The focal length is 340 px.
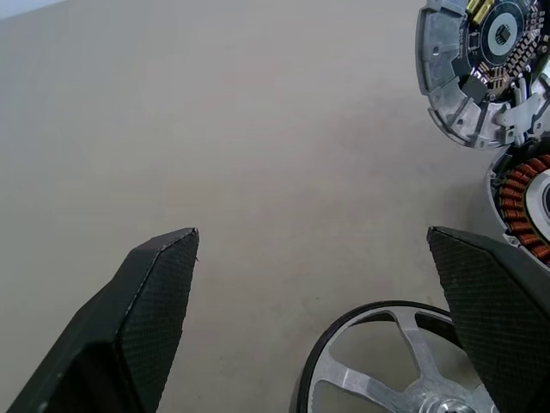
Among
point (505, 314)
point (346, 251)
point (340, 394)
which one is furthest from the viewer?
point (346, 251)

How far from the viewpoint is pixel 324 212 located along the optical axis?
0.498 feet

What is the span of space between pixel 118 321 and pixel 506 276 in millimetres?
75

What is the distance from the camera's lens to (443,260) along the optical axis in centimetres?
9.3

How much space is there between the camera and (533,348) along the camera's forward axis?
61mm

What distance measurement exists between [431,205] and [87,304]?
0.136 metres

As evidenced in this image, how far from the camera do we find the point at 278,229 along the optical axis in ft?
0.487

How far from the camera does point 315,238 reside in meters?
0.144

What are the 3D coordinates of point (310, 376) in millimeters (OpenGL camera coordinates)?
(9, -43, -86)

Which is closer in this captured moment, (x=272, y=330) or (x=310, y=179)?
(x=272, y=330)

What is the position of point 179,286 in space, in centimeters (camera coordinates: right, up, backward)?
(-2.4, -1.9, -8.6)

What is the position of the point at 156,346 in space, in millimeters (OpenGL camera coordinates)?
(-24, -28, -70)

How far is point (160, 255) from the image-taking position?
0.245ft

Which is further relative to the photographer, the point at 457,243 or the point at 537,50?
the point at 537,50

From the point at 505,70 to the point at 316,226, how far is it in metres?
0.093

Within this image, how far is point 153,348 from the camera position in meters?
0.068

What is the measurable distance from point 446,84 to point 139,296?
11.3 cm

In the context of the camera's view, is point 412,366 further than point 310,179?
No

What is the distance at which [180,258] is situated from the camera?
3.44 inches

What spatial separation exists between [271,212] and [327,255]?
0.033 meters

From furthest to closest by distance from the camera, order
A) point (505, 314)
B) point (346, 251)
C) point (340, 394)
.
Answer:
point (346, 251) → point (340, 394) → point (505, 314)

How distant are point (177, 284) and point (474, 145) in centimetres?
11.5

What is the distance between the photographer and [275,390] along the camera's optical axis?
4.15 inches
